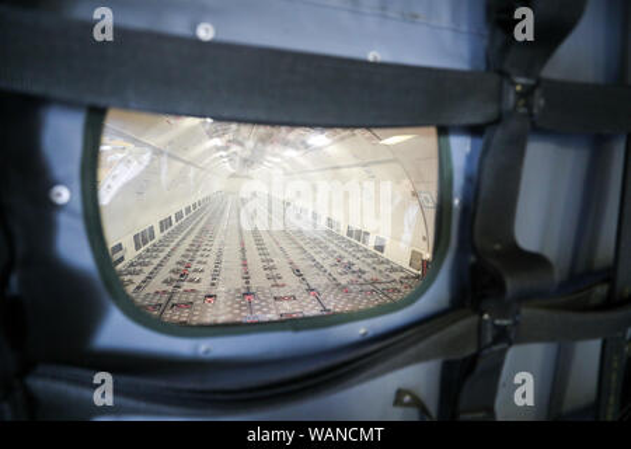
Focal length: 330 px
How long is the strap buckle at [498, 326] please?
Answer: ~7 centimeters.
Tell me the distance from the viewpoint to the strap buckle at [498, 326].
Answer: ~38 centimeters.
